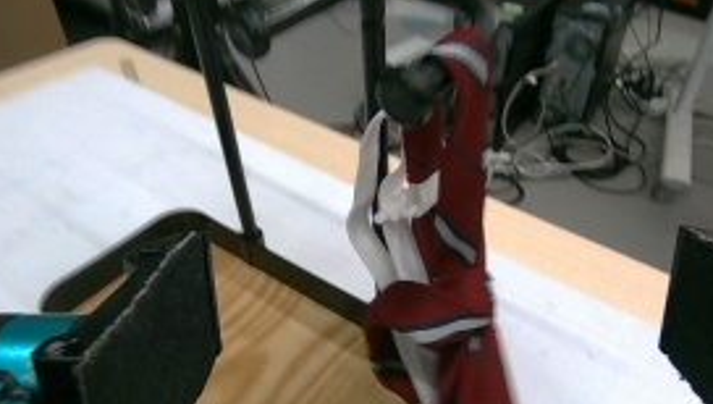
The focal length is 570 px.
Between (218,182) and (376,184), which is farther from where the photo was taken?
(218,182)

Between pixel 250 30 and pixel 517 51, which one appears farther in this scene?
pixel 517 51

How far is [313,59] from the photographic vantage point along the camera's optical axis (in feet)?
6.95

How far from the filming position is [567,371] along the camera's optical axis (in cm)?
27.7

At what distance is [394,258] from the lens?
0.17m

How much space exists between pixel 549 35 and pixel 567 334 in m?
1.44

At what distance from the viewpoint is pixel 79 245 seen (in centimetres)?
35.9

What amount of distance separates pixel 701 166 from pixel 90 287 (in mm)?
1638

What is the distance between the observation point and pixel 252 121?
19.80 inches

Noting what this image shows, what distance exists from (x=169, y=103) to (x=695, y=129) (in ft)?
5.48

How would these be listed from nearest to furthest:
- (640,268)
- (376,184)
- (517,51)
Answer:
(376,184) → (640,268) → (517,51)

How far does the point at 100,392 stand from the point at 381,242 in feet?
0.38

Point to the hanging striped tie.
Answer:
(454,358)

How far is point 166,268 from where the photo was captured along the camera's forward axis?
0.08 meters

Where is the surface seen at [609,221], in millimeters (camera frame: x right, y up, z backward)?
(611, -48, -1351)

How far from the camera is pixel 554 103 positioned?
1.61m

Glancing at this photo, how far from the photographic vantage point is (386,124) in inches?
6.26

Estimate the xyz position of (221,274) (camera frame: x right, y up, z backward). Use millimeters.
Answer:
(-76, -41, -322)
